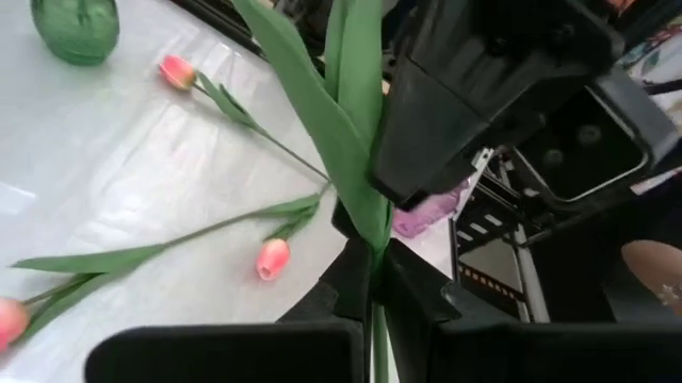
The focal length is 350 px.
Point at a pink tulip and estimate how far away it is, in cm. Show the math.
Location: (275, 253)
Opposite edges: (266, 280), (279, 240)
Span in the image = √((279 - 266)² + (280 - 240)²) = 42 px
Physical span ≈ 4.4 cm
Distance from the camera = focal length × physical span / span in the image = 350 × 4.4 / 42 = 36.7 cm
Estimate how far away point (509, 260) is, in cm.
239.2
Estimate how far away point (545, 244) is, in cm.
244.0
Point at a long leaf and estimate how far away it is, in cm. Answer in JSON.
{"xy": [342, 144], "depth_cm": 10.0}
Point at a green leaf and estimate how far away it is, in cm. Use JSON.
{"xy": [110, 261], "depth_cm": 29.1}
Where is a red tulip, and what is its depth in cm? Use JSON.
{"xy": [17, 323], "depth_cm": 23.2}
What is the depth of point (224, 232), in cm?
38.0
